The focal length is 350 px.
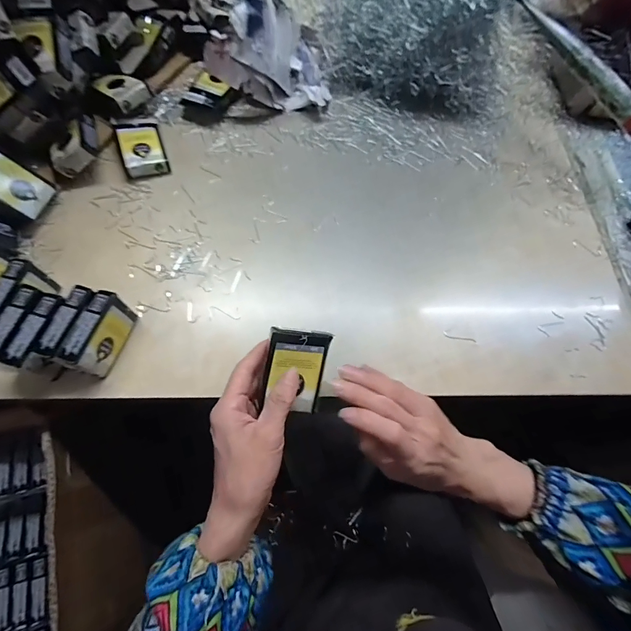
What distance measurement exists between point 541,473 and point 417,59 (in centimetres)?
52.7

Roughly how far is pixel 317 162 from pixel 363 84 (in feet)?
0.520

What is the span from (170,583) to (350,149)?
516 mm

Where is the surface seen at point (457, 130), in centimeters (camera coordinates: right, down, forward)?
(21.2, -27.7, 52.9)

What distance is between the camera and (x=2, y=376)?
358 mm

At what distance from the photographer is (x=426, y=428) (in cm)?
29.2

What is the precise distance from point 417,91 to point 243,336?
429mm

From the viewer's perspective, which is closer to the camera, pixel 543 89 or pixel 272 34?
pixel 272 34

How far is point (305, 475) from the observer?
20.60 inches

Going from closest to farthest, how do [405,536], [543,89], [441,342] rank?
[441,342], [405,536], [543,89]

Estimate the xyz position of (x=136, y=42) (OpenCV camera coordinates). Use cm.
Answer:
(-25.7, -39.1, 50.7)

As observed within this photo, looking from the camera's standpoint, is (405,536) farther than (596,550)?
Yes

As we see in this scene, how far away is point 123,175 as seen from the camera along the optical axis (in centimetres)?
46.3

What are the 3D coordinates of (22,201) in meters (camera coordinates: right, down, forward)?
(-0.327, -0.127, 0.395)

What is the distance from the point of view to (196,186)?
0.463 metres

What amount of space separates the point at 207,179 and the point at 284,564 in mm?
518

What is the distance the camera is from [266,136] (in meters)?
0.506

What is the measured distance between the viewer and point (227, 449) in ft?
0.874

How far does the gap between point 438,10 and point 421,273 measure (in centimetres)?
33.8

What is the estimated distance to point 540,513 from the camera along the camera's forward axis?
300 millimetres

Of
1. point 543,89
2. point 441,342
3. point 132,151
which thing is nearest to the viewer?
point 441,342

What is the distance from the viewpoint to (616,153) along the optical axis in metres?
0.530
